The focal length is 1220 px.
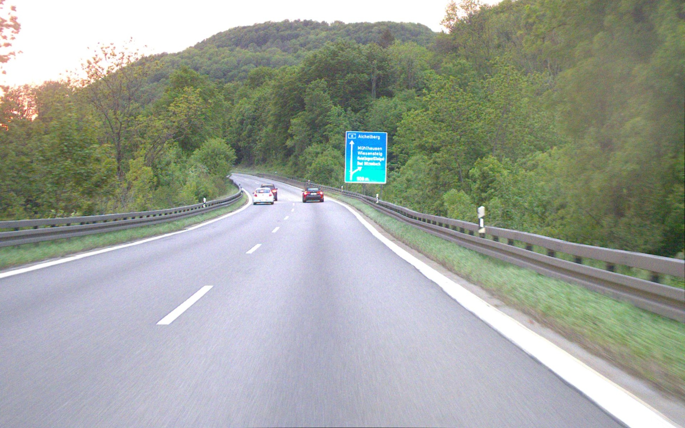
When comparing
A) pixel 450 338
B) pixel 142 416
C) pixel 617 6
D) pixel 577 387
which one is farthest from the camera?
pixel 617 6

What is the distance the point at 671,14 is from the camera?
104ft

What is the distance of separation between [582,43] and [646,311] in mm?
27542

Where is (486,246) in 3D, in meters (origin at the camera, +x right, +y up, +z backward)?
(3.07, -0.78, -25.72)

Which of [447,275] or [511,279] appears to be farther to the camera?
[447,275]

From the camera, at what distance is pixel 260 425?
8072mm

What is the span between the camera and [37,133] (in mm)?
47453

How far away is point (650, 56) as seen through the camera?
34.5m

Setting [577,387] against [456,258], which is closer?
[577,387]

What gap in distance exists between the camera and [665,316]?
39.5 ft

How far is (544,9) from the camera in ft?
145

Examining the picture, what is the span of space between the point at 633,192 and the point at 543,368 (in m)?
26.7

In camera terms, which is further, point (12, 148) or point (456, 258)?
point (12, 148)

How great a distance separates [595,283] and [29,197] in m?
30.7

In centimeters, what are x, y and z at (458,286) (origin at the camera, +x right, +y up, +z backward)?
(194, -125, -1993)

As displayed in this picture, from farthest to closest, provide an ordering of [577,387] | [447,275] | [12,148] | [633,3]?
[12,148]
[633,3]
[447,275]
[577,387]

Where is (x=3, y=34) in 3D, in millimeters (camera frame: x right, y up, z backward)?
(-13278, 6843, -48114)

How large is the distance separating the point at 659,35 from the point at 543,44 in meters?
6.54

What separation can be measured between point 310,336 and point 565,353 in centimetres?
277

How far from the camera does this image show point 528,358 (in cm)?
1146

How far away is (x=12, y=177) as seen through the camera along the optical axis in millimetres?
44817

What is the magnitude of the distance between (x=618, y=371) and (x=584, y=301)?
10.7 feet

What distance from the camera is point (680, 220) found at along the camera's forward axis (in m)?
30.8
